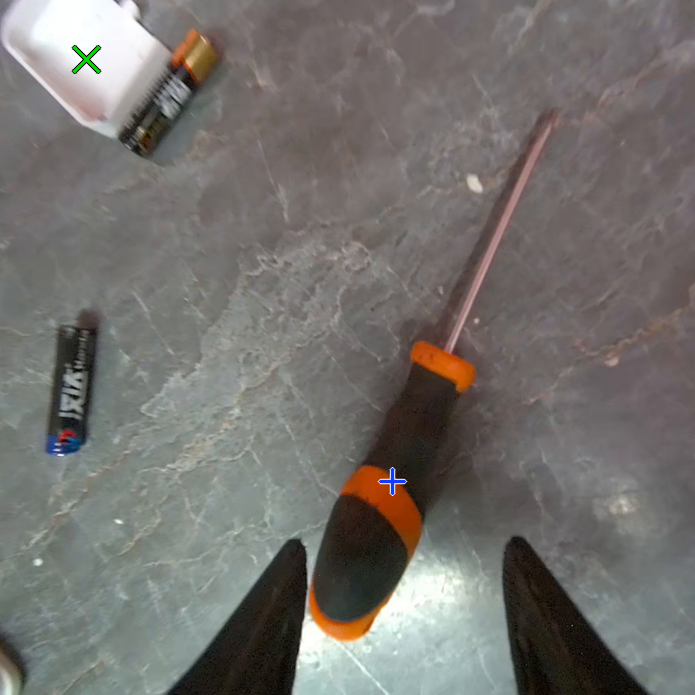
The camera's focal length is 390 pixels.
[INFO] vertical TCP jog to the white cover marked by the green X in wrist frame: up 0.108 metres
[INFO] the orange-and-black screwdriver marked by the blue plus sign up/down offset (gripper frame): up 0.006 metres
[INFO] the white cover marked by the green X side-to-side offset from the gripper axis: left 0.110 metres
